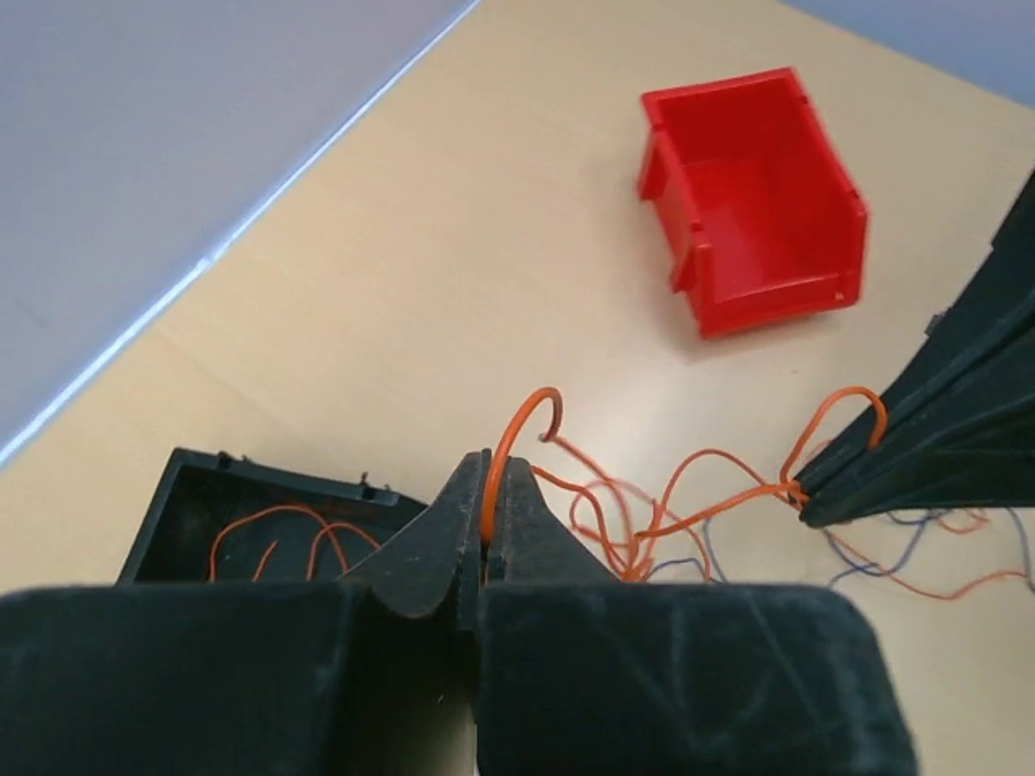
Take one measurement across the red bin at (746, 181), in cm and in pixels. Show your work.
Physical size ≈ 18.1 cm
Edge pixels: (726, 80), (778, 319)
Size in pixels = √((778 - 726)² + (319 - 80)²) = 245 px
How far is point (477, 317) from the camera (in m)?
0.486
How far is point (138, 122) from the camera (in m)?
0.405
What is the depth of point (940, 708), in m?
0.382
